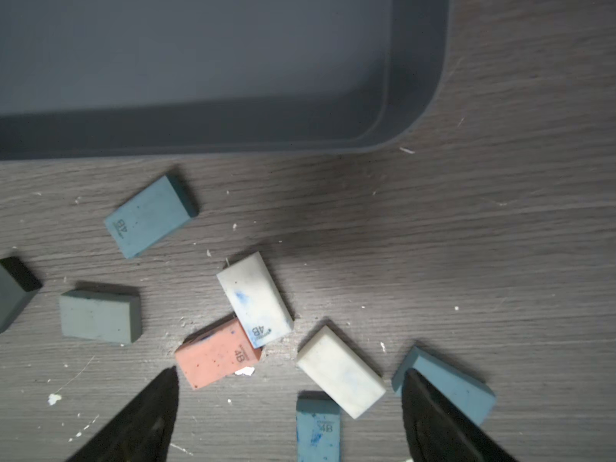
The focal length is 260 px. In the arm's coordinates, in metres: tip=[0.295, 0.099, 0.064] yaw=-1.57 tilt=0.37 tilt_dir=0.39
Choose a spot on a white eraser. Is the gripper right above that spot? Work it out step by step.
White eraser: pixel (328, 361)
Going straight down, the gripper lands at: (310, 317)
Gap right in the picture: about 0.011 m
Gap up in the picture: about -0.019 m
Picture right, in the arm's axes = (cos(yaw), sin(yaw)) = (cos(-1.57), sin(-1.57)) = (0.001, -1.000)
Picture up, in the arm's axes = (-sin(yaw), cos(yaw)) = (1.000, 0.001)
Move = gap right * picture right + gap up * picture up = 0.011 * (0.001, -1.000) + (-0.019) * (1.000, 0.001) = (-0.019, -0.011) m
Target = tip + move = (0.295, 0.099) + (-0.019, -0.011) = (0.276, 0.088) m
Distance to move = sqrt((-0.019)^2 + (-0.011)^2) = 0.022 m
Lined up (within 0.02 m)? 0.022 >= 0.02, so no
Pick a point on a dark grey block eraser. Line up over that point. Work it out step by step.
Dark grey block eraser: pixel (10, 286)
Going straight down, the gripper lands at: (310, 317)
Gap right in the picture: about -0.182 m
Gap up in the picture: about 0.012 m
Picture right, in the arm's axes = (cos(yaw), sin(yaw)) = (cos(-1.57), sin(-1.57)) = (0.001, -1.000)
Picture up, in the arm's axes = (-sin(yaw), cos(yaw)) = (1.000, 0.001)
Move = gap right * picture right + gap up * picture up = -0.182 * (0.001, -1.000) + 0.012 * (1.000, 0.001) = (0.012, 0.182) m
Target = tip + move = (0.295, 0.099) + (0.012, 0.182) = (0.307, 0.281) m
Distance to move = sqrt(0.012^2 + 0.182^2) = 0.182 m
Lined up before the move (within 0.02 m)? 0.182 >= 0.02, so no
